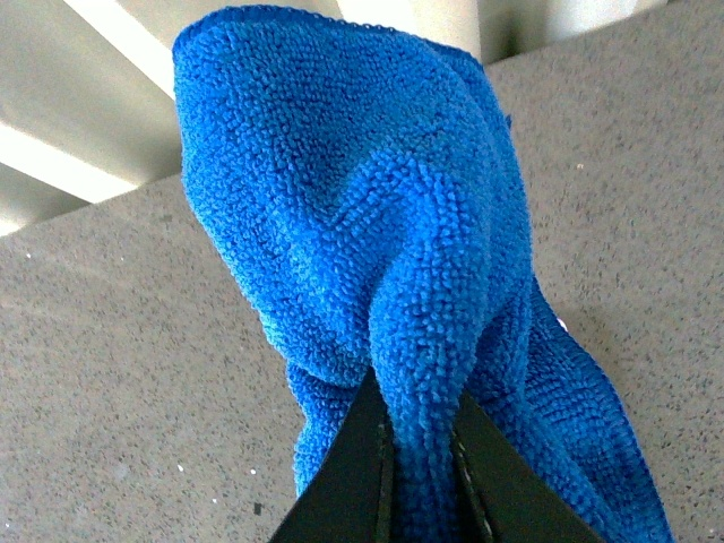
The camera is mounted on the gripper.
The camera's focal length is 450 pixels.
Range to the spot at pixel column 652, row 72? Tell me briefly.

The depth of the spot at pixel column 652, row 72 is 30.8 centimetres.

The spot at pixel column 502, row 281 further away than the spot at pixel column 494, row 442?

Yes.

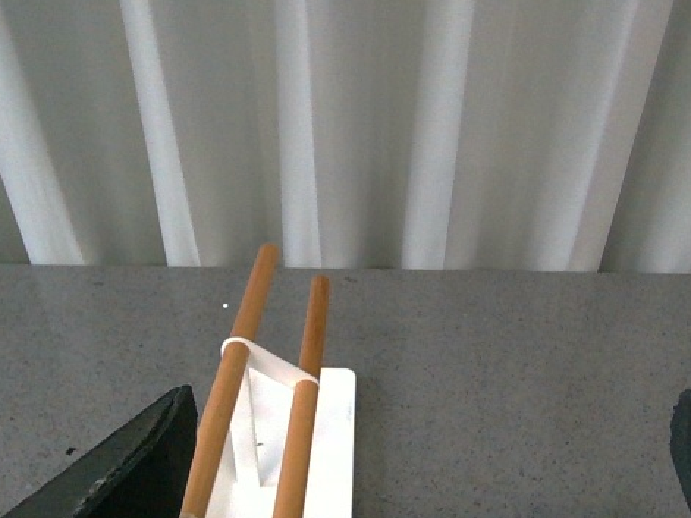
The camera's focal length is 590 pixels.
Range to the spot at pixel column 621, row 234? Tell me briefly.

The depth of the spot at pixel column 621, row 234 is 71.4 centimetres.

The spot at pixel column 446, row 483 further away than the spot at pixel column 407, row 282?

No.

